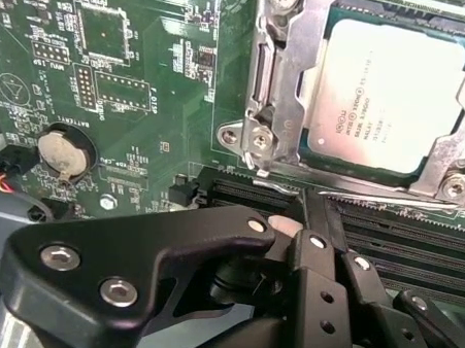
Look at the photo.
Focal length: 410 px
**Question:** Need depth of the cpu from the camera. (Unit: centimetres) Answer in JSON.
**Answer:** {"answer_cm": 12}

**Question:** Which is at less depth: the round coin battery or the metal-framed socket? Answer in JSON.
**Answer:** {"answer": "metal-framed socket"}

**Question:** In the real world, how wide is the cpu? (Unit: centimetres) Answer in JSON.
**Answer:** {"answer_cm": 4}

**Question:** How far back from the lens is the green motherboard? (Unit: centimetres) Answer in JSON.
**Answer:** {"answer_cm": 14}

